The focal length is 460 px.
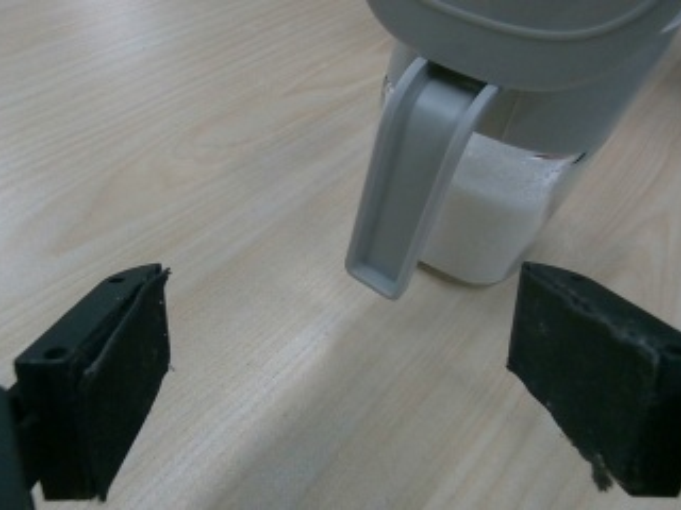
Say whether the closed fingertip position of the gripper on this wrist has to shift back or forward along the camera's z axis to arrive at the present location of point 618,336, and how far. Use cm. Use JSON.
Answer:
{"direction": "back", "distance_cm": 4.0}

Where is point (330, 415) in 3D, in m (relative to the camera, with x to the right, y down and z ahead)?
(-0.003, 0.053, 0.152)

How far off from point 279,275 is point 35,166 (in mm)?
133

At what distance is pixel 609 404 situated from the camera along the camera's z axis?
7.6 centimetres

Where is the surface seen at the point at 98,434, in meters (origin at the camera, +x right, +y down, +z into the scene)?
(-0.036, 0.027, 0.066)

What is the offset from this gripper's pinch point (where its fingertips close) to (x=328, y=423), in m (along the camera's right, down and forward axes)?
(-0.005, 0.048, 0.036)

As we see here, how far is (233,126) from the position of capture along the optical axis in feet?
0.809

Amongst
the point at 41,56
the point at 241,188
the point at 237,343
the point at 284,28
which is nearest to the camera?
the point at 237,343

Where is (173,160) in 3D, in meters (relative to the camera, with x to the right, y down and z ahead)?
(-0.083, -0.047, 0.223)

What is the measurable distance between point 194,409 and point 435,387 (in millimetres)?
82

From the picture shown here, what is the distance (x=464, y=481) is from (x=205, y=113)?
215 mm

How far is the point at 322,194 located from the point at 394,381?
3.80 inches

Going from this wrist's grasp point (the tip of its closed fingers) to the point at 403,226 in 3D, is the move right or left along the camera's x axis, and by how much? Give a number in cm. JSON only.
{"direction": "right", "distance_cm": 1.8}

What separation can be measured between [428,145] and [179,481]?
12.0cm

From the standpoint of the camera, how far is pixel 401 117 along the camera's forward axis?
12.3 centimetres

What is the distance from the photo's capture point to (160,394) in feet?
0.487

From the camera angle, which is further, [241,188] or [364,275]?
[241,188]

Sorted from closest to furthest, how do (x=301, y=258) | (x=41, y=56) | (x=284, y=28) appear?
(x=301, y=258) < (x=41, y=56) < (x=284, y=28)

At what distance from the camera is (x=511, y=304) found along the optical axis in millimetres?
192

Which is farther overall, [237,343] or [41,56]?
[41,56]

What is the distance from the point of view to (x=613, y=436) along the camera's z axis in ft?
0.246

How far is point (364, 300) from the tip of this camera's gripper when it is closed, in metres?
0.071

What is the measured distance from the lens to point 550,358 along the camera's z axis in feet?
0.295

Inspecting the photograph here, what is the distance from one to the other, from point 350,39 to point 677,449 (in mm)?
321

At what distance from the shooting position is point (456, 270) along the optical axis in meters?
0.188

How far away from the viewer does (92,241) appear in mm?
185
